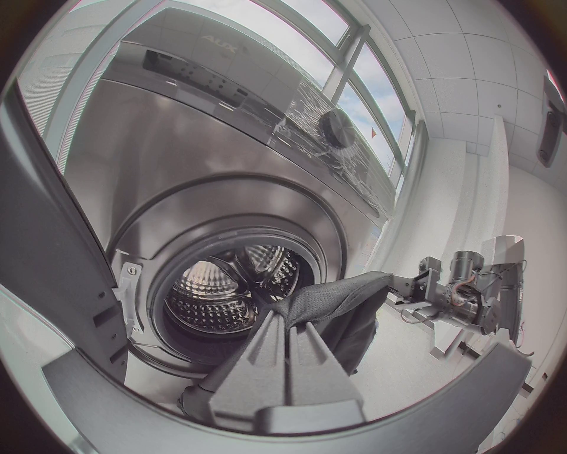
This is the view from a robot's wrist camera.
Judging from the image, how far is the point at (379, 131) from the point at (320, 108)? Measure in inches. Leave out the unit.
74.0
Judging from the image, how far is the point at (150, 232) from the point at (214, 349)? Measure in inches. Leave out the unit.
11.8
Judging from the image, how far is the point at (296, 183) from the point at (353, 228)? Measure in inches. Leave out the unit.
6.6
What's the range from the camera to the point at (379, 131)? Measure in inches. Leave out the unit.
55.6
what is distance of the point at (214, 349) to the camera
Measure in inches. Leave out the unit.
10.5
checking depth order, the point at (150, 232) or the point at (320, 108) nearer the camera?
point at (150, 232)
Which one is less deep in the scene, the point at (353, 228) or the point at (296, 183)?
point at (296, 183)
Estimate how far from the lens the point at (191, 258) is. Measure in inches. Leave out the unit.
6.3
